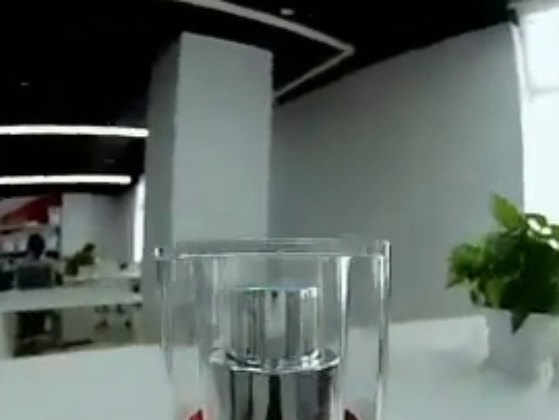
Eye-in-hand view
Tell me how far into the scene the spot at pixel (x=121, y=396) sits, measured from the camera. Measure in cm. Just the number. 60
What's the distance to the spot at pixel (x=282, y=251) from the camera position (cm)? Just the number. 7
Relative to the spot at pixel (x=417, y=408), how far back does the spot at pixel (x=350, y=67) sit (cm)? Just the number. 296
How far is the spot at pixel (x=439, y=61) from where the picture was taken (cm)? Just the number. 277
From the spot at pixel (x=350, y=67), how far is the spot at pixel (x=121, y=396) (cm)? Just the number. 340
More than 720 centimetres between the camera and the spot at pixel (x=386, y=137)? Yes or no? no
